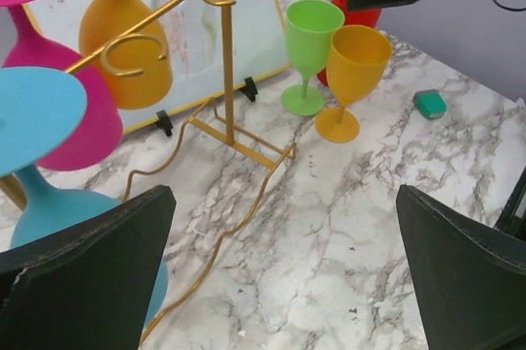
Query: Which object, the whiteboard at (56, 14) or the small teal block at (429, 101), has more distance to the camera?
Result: the small teal block
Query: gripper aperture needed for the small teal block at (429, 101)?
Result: approximately 4.8 centimeters
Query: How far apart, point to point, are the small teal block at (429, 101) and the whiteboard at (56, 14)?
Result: approximately 57.7 centimeters
